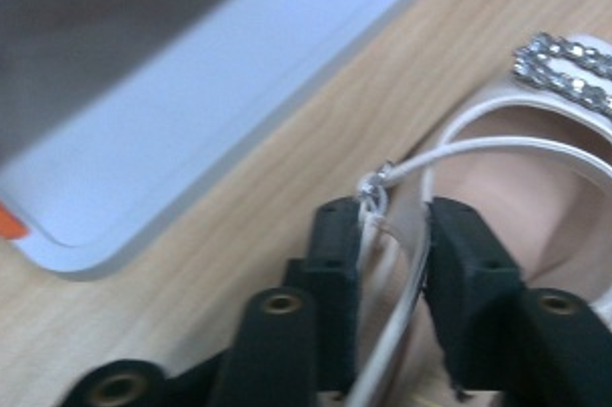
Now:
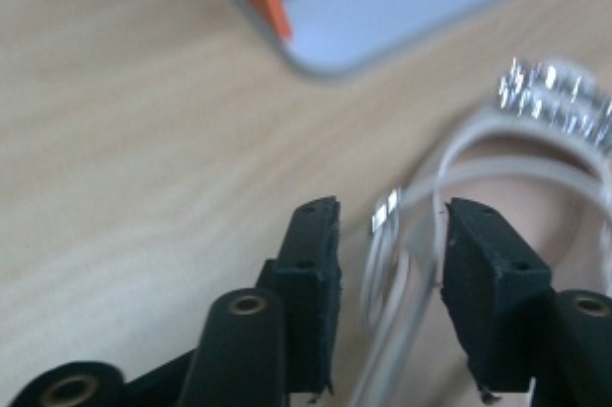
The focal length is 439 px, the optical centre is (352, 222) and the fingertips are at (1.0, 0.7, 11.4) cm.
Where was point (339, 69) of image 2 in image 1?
[127, 246]
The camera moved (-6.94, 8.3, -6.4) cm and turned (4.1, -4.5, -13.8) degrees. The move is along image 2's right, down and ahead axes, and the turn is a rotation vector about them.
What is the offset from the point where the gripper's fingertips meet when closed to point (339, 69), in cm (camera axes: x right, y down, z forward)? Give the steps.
In image 1: (127, 246)
Lens distortion: small
Corrected for the turn = (127, 246) rotated by (-4.1, 4.5, 13.8) degrees = (165, 227)
Disparity in x = 165 − 339 = -174 px
Pixels from centre = 165 − 352 = -187 px
Depth = (focal length × move right − pixels from centre × move ahead) ÷ disparity = (439 × (-6.94) − (-187) × (-6.4)) ÷ (-174) = (-3046.66 − 1196.8) ÷ (-174) = -4243.46 ÷ (-174) = 24.4 cm
Right of the camera = (x − centre x) × depth ÷ focal length = (339 − 352) × 24.4 ÷ 439 = -0.7 cm
Down from the camera = (y − centre y) × depth ÷ focal length = (69 − 222) × 24.4 ÷ 439 = -8.5 cm
Offset = (right, down, depth) − fingertips = (-0.7, -8.5, 24.4) − (1.0, 0.7, 11.4) = (-1.7, -9.2, 13.0) cm
Would closing now pinch that exact spot? no
